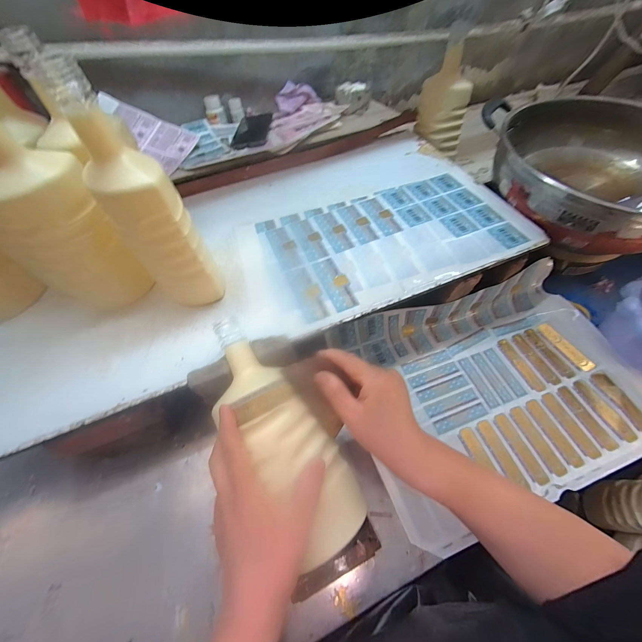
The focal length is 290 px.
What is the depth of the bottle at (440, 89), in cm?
57.8
